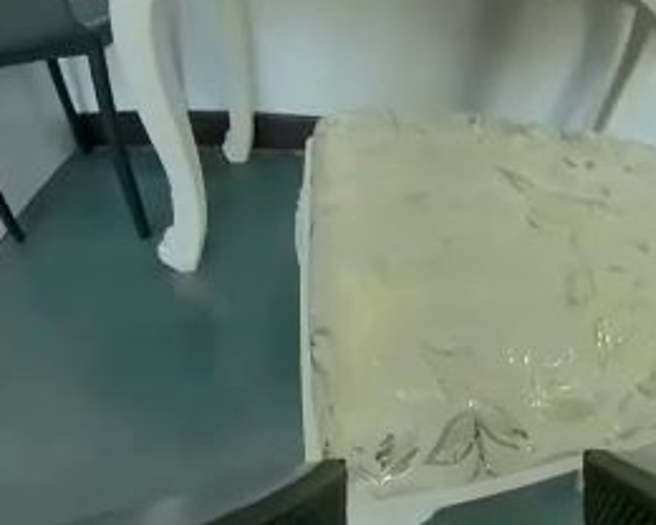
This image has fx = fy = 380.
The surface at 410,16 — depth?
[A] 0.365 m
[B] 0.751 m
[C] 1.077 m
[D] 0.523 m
B
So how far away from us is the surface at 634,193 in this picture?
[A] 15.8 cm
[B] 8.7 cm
A
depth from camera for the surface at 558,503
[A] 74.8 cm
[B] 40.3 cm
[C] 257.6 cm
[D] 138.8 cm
B
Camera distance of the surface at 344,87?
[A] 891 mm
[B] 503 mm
A
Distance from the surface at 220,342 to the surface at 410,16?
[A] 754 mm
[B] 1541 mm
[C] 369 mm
A
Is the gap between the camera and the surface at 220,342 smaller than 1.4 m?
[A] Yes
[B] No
A
